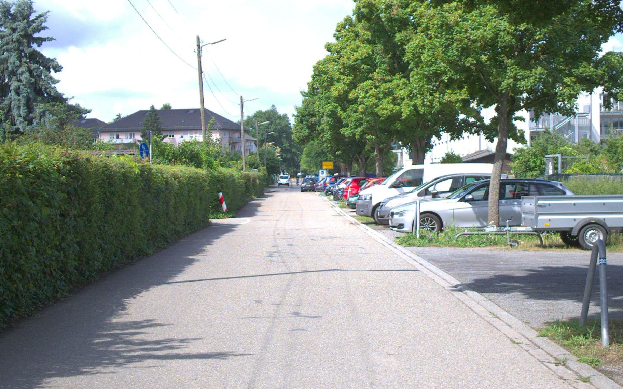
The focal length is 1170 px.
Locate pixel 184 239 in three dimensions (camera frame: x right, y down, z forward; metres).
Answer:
(-2.92, 1.02, 26.98)

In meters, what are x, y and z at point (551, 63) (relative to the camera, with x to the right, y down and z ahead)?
(4.89, -2.66, 23.93)

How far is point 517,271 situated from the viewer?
18.2 metres

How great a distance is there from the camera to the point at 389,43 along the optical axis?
1600 inches

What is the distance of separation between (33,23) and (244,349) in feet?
216

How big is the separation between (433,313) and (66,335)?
13.5 feet

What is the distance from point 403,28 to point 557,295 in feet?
83.3

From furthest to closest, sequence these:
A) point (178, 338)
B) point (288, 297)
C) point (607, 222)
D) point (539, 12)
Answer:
1. point (607, 222)
2. point (539, 12)
3. point (288, 297)
4. point (178, 338)

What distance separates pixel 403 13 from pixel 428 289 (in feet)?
78.1

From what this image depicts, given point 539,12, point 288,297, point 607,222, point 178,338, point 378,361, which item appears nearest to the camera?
point 378,361

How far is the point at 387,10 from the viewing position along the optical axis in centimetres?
3798

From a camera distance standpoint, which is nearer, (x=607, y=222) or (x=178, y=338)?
(x=178, y=338)

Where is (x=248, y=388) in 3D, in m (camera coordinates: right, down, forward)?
(-0.44, 1.35, 8.20)

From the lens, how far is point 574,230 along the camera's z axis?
23.2 m

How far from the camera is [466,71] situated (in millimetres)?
24438

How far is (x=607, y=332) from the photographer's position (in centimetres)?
1053

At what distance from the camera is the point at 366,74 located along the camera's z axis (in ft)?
130

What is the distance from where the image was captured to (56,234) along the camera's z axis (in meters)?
13.0

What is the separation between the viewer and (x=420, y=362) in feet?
31.0

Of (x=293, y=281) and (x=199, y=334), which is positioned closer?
(x=199, y=334)

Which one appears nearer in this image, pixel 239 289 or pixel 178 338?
pixel 178 338

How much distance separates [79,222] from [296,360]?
215 inches

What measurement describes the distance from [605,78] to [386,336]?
48.6 feet
